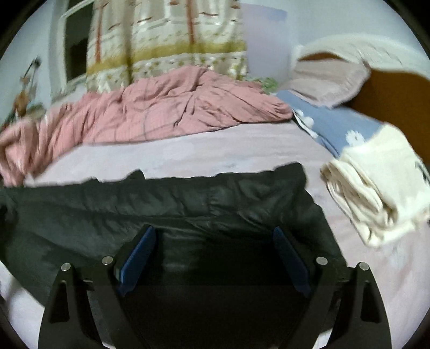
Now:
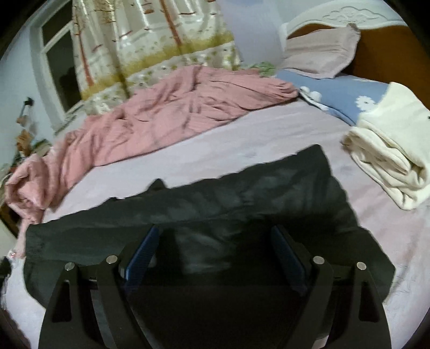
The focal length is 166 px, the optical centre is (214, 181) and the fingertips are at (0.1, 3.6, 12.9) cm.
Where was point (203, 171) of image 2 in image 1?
[183, 171]
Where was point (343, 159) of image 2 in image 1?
[319, 187]
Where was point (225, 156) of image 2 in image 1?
[206, 161]
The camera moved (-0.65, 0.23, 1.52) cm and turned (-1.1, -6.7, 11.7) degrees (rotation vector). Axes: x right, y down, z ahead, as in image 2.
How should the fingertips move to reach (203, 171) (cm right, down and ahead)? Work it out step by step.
In image 1: (183, 171)
Lens distortion: small
Without the rotation = (183, 171) rotated by (1.1, 6.7, -11.7) degrees = (201, 172)
Parallax in x = 201 - 203 = -2 px, too small to triangulate
Depth by eye ≈ 32.7 cm
Right of the camera = (x - centre x) * depth / focal length = (203 - 214) * 32.7 / 166 = -2.2 cm
Down from the camera = (y - centre y) * depth / focal length = (171 - 181) * 32.7 / 166 = -2.0 cm
From the fingertips = (right, down, depth) - fingertips = (-2.2, -2.0, 32.7) - (0.1, 3.6, 12.9) = (-2.3, -5.6, 19.8) cm
Would closing now pinch that exact spot? no
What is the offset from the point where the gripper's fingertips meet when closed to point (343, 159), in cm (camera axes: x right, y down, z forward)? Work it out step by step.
In image 1: (319, 187)
Lens distortion: too large to triangulate
Depth by eye ≈ 22.9 cm
Right of the camera ≈ 23.3 cm
Down from the camera ≈ -4.0 cm
From the fingertips = (right, down, depth) - fingertips = (23.3, -4.0, 22.9) - (0.1, 3.6, 12.9) = (23.2, -7.6, 10.0) cm
Would closing now pinch that exact spot? no
